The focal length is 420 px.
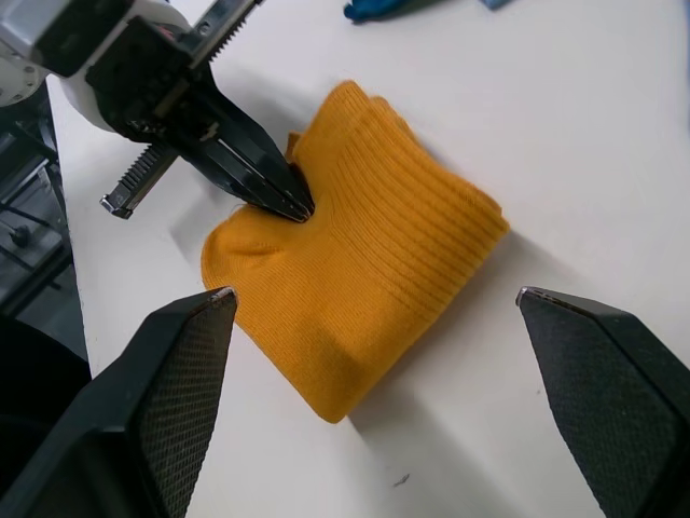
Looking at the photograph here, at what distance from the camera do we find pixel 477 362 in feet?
0.419

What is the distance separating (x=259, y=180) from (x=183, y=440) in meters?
0.121

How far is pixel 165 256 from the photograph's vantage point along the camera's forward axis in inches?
8.94

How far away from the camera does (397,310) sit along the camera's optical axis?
12.7cm

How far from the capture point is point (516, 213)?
14.4 cm

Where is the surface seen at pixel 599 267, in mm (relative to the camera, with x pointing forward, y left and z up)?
(124, -76, -2)

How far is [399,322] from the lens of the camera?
5.00 inches

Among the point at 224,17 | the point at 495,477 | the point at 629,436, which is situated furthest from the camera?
the point at 224,17

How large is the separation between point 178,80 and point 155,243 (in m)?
0.100

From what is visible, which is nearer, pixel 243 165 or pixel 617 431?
pixel 617 431

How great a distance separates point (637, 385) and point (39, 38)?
0.177 metres

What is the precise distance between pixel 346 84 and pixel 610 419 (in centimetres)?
13.2

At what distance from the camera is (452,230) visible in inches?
4.79

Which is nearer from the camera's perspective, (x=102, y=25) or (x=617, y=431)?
(x=617, y=431)

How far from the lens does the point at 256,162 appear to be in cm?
17.3

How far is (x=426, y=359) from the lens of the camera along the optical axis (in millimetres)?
135

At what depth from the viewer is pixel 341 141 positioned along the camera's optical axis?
0.153 meters

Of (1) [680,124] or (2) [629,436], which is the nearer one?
(2) [629,436]

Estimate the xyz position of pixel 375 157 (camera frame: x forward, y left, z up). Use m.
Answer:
(0.141, -0.011, 0.035)

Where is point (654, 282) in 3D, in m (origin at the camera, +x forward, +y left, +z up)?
(0.115, -0.086, -0.006)

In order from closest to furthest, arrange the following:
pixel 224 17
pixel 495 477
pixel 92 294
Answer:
pixel 495 477
pixel 224 17
pixel 92 294

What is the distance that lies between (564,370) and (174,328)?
2.97 inches

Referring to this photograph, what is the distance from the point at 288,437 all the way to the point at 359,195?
86mm
